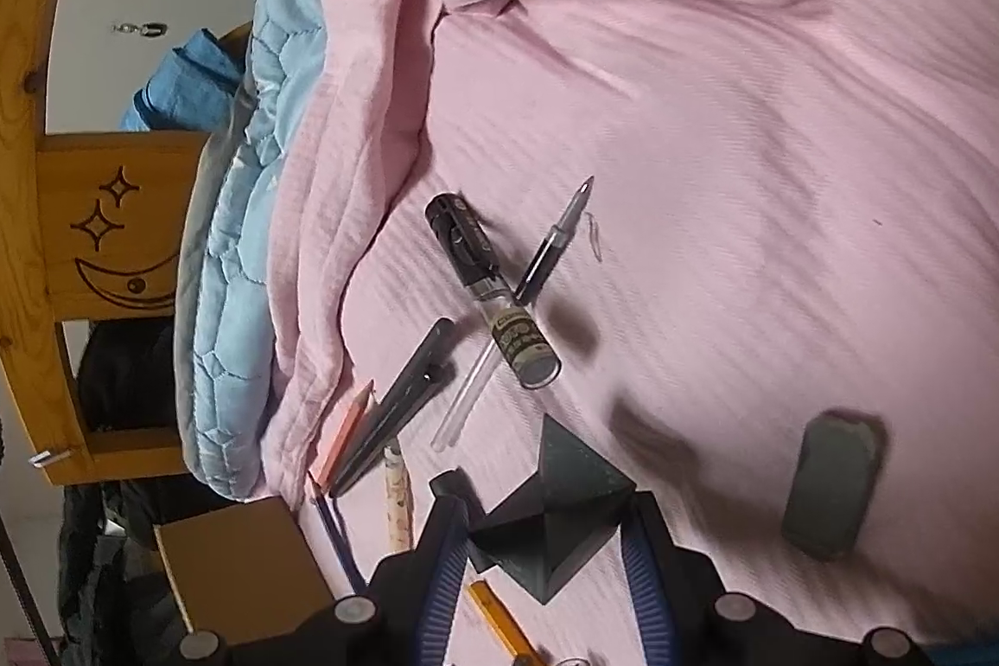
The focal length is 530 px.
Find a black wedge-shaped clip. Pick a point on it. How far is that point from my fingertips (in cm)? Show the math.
Where the fingertips would meet: at (548, 516), depth ≈ 12.9 cm
Black wedge-shaped clip: at (550, 528), depth ≈ 11.4 cm
Ahead = object depth - fingertip depth = 11.4 - 12.9 = -1.5 cm
Right of the fingertips ≈ 0.0 cm
Down from the fingertips ≈ -0.2 cm
Straight-line distance = sqrt(ahead^2 + right^2 + down^2) = sqrt((-1.5)^2 + 0.0^2 + (-0.2)^2) = 1.5 cm
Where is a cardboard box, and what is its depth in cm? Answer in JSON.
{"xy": [240, 570], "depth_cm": 30.8}
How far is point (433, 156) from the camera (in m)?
0.178
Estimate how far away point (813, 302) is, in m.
0.093
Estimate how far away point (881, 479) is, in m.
0.086
